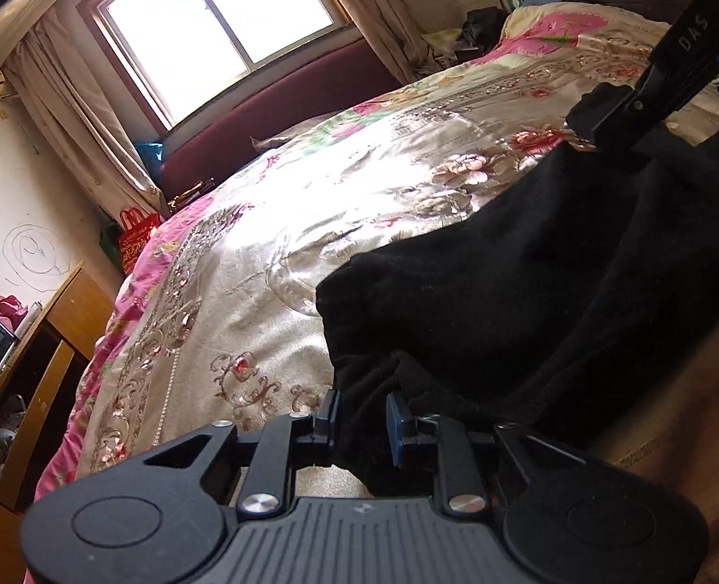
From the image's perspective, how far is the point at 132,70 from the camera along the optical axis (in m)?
1.709

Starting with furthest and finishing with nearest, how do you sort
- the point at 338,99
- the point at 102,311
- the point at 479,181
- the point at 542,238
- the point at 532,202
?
the point at 338,99, the point at 102,311, the point at 479,181, the point at 532,202, the point at 542,238

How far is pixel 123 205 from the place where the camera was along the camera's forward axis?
1.894m

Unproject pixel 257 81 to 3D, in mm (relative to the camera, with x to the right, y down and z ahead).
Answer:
(-656, -1370, 1939)

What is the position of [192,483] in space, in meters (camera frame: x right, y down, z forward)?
(-0.035, 0.039, 0.059)

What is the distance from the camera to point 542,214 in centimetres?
20.4

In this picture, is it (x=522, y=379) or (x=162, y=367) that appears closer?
(x=522, y=379)

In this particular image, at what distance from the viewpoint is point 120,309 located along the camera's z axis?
0.730 metres

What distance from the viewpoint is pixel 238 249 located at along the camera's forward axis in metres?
0.503

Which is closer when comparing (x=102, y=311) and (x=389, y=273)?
(x=389, y=273)

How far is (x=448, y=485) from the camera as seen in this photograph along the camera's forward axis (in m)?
0.064

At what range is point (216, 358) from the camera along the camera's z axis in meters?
0.348

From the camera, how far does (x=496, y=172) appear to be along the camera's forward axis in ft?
1.283

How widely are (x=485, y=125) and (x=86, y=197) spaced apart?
2550mm

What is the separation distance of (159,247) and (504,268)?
38.71 inches

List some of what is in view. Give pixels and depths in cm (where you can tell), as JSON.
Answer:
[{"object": "black pants", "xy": [525, 291], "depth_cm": 18.3}, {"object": "red bag", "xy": [136, 234], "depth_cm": 196.1}, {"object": "maroon sofa", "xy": [283, 111], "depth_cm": 192.8}, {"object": "floral bedspread", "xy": [312, 187], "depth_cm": 61.9}, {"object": "window", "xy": [217, 40]}]

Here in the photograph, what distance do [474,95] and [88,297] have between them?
144.7cm

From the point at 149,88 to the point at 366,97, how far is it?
1.495 m
